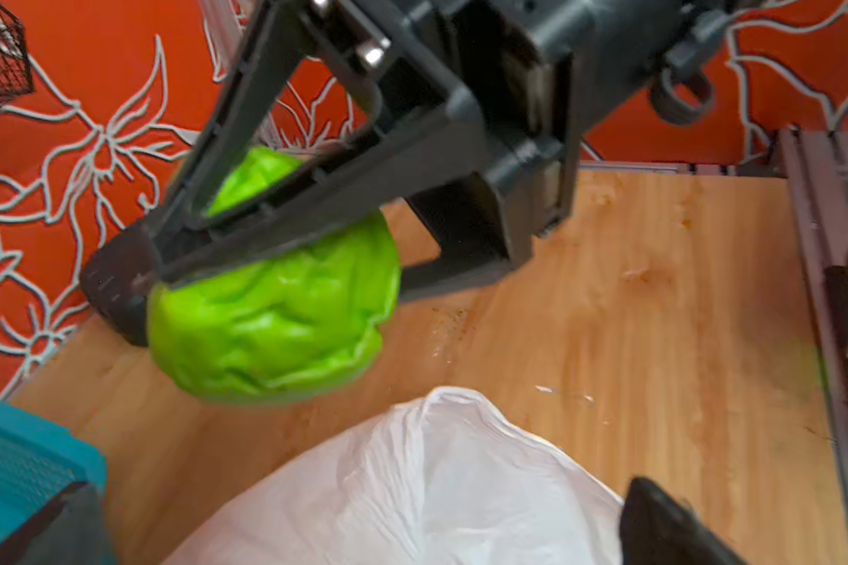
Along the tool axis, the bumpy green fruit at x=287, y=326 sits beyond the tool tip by 1.5 inches.
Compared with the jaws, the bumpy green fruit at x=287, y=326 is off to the left.
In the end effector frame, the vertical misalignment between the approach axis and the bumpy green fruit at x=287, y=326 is 0.3 inches up.
